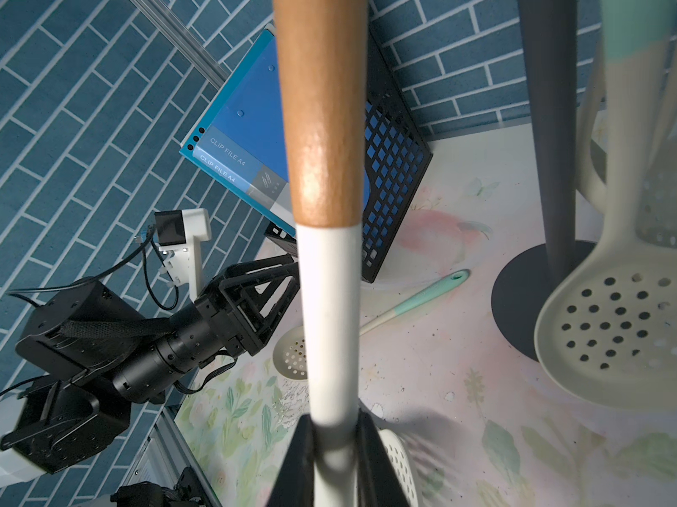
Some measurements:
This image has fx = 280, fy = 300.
Please tell me whether the spot at pixel column 631, row 179 or the spot at pixel column 419, row 467 is farther from the camera.
Answer:
The spot at pixel column 419, row 467
Depth reading at the spot at pixel column 233, row 295? No need to be exact.
Answer:
Around 10 inches
Along the viewing direction, how far away is the spot at pixel column 655, row 422? No need to be exact.
Answer:
Around 10 inches
what is distance of the spot at pixel column 248, row 124 to the camera
No need to be exact.
Answer:
Around 17 inches
camera to the spot at pixel column 423, row 223 distance pls
No need to be exact.
Answer:
Around 19 inches
